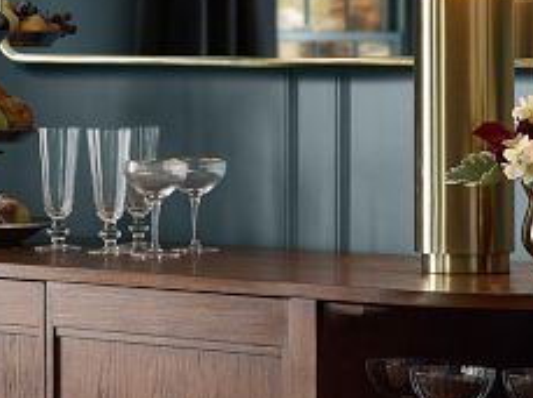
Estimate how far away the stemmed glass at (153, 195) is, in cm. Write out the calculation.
Edge pixels: (155, 160), (155, 260)
True span ≈ 15.7 cm
Span in pixels = 260 - 160 = 100 px
Focal length ≈ 2410 px
Depth = focal length * true span / span in pixels = 2410 * 15.7 / 100 = 378.4 cm
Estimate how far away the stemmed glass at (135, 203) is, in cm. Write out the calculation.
Edge pixels: (145, 124), (138, 249)
True span ≈ 20.1 cm
Span in pixels = sqrt((145 - 138)^2 + (249 - 124)^2) = 125 px
Depth = focal length * true span / span in pixels = 2410 * 20.1 / 125 = 387.5 cm
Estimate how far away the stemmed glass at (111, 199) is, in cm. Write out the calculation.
Edge pixels: (107, 127), (107, 255)
True span ≈ 20.7 cm
Span in pixels = 255 - 127 = 128 px
Depth = focal length * true span / span in pixels = 2410 * 20.7 / 128 = 389.7 cm
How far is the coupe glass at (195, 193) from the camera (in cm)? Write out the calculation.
Edge pixels: (205, 155), (195, 254)
True span ≈ 15.5 cm
Span in pixels = sqrt((205 - 195)^2 + (254 - 155)^2) = 100 px
Depth = focal length * true span / span in pixels = 2410 * 15.5 / 100 = 373.6 cm
